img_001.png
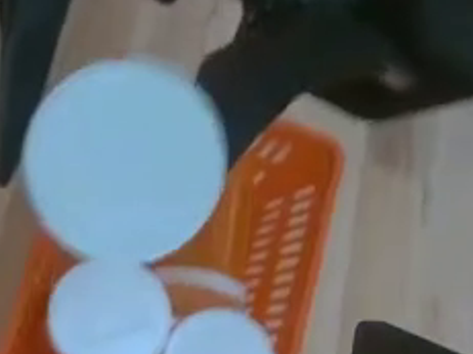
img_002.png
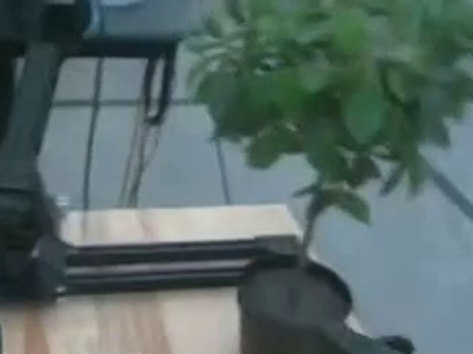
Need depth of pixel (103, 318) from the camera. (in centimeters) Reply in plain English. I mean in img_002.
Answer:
About 76.5 cm.
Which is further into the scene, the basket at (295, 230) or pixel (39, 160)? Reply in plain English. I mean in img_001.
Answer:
My answer is the basket at (295, 230).
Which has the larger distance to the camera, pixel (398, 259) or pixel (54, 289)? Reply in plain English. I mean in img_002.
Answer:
Pixel (398, 259), by depth.
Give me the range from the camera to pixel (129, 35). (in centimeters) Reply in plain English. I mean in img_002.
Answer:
About 118.3 cm.
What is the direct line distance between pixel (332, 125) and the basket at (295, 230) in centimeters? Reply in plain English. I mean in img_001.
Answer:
I'd say 9.7 cm.
